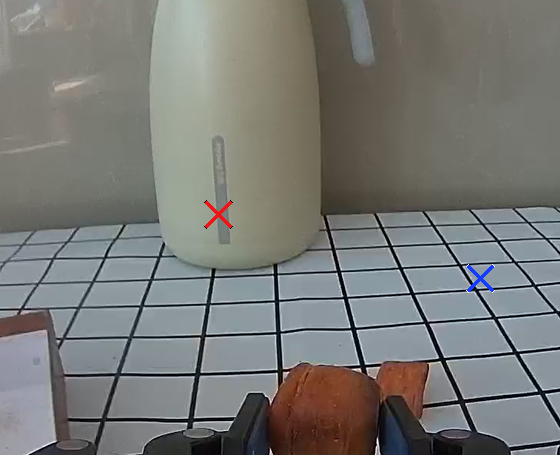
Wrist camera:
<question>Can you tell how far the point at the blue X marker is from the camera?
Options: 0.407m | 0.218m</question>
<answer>0.407m</answer>
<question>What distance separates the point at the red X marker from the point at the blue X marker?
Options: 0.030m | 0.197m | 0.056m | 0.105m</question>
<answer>0.197m</answer>
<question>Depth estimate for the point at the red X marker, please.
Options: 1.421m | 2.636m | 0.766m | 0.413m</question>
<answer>0.413m</answer>
